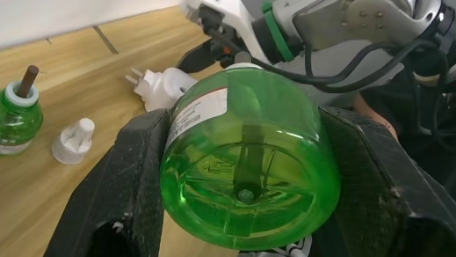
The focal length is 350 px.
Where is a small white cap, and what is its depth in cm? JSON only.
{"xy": [70, 146], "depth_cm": 27.2}
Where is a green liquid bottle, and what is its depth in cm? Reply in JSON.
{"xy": [249, 176], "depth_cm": 8.0}
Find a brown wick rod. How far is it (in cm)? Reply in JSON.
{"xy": [32, 71], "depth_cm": 22.5}
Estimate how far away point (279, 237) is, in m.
0.087
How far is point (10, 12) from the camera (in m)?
0.294
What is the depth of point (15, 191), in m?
0.244
